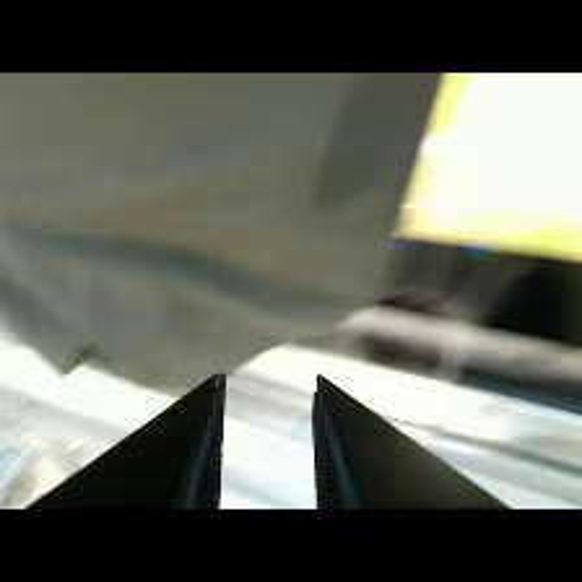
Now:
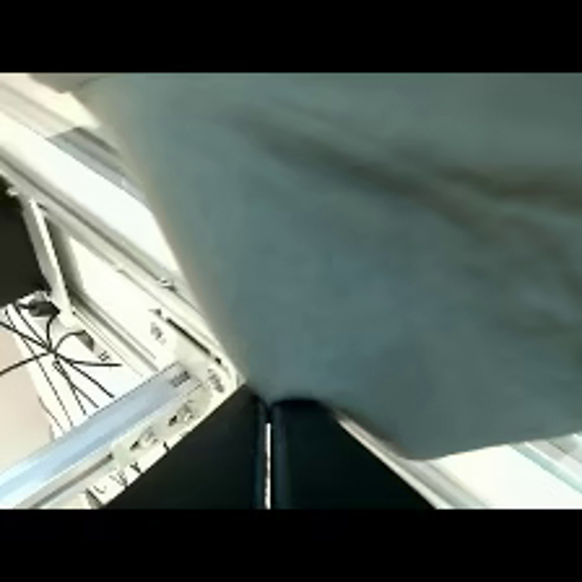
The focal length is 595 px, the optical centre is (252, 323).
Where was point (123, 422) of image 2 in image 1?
out of view
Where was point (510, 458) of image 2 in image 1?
[256, 433]
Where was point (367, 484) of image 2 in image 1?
on the gripper
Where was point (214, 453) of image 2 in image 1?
on the gripper
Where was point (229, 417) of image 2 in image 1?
on the gripper
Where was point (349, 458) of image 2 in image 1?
on the gripper
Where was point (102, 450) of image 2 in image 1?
out of view
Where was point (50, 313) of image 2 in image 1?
out of view
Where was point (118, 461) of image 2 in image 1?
out of view
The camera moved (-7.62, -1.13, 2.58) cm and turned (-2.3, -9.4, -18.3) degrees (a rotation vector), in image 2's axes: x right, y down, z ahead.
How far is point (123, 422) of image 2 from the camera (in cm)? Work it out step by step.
In image 1: out of view, so can't triangulate
Depth ~ 42.0 cm
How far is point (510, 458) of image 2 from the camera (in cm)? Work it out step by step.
In image 1: (256, 433)
Lens distortion: small
Without the rotation = (256, 433) rotated by (2.3, 9.4, 18.3) degrees = (321, 421)
Parallax in x = 321 - 510 = -189 px
Pixels from centre = 321 - 252 = 69 px
Depth = (focal length * move right - pixels from centre * move ahead) / parallax = (595 * (-7.62) - 69 * 2.58) / (-189) = (-4533.9 - 178.02) / (-189) = -4711.92 / (-189) = 24.9 cm
